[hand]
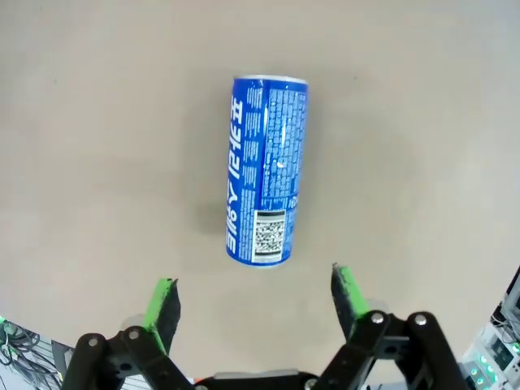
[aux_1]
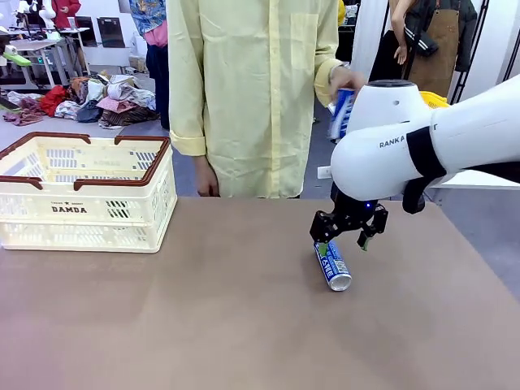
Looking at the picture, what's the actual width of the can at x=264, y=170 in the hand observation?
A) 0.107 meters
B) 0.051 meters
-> B
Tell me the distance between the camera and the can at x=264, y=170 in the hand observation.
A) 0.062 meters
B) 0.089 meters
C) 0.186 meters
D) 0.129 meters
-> C
